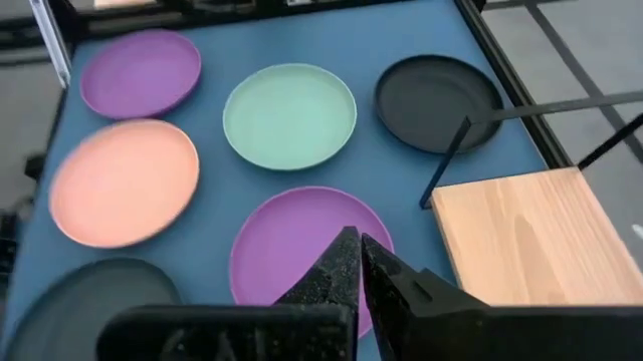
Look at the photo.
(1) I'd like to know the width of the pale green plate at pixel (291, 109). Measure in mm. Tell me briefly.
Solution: 196 mm
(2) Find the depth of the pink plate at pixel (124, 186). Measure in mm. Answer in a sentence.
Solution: It's 450 mm away.
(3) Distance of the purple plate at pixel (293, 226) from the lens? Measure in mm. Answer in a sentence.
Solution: The purple plate at pixel (293, 226) sits about 422 mm away.
